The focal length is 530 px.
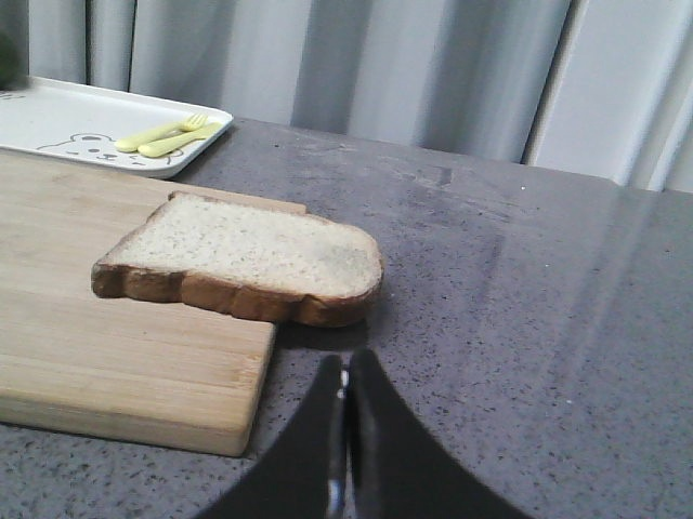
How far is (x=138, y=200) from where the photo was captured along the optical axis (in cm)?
36.5

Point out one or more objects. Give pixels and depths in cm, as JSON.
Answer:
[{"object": "bread", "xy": [246, 260], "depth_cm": 28.0}, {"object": "board", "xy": [96, 357], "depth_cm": 21.6}]

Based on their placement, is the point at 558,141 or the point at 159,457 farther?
the point at 558,141

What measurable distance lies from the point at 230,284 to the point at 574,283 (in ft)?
0.888

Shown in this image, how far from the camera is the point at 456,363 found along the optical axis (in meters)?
0.282

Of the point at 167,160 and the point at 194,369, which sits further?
the point at 167,160

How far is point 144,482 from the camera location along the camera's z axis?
18.7 centimetres

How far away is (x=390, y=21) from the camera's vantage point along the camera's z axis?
2.250ft

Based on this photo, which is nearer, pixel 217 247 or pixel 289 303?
pixel 289 303

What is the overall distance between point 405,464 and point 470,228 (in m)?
0.417

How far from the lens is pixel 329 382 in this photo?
97 millimetres

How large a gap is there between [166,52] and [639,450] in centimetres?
69.2

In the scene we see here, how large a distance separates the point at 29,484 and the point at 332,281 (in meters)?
0.152

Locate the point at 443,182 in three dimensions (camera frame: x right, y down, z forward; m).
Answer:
(0.112, -0.073, 0.597)

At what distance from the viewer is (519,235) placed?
47.9 cm

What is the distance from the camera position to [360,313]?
27.2cm

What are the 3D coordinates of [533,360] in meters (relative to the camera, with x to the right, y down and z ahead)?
(0.105, 0.063, 0.296)

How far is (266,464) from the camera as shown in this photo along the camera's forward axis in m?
0.073
